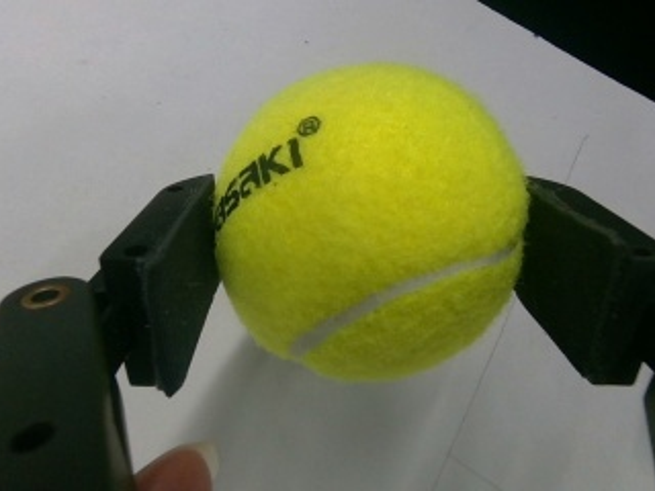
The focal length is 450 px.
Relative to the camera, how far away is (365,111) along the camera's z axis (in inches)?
2.58

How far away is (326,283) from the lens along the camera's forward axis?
2.56 inches

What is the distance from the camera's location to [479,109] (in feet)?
0.241

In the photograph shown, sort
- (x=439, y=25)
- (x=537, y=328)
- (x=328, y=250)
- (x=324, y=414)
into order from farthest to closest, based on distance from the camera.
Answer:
(x=439, y=25) → (x=537, y=328) → (x=324, y=414) → (x=328, y=250)

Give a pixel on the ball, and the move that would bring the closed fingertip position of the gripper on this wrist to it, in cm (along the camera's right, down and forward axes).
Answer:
(373, 219), offset (0.0, 0.1, -4.6)

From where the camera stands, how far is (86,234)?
16.1cm

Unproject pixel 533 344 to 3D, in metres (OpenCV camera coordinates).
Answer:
(0.083, 0.040, 0.177)

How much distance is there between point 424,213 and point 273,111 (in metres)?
0.031

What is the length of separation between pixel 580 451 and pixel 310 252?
0.507 ft

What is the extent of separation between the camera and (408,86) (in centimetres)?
6.9

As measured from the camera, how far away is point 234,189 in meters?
0.074

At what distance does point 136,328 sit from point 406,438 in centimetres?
10.9

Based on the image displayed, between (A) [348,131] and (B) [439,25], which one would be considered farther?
(B) [439,25]

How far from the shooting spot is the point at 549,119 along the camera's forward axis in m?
0.242

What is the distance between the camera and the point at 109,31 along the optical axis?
0.682ft

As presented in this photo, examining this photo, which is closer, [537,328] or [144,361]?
[144,361]

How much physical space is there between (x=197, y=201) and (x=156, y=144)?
11.0 centimetres

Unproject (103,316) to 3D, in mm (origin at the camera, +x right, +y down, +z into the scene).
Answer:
(-36, 11, 72)
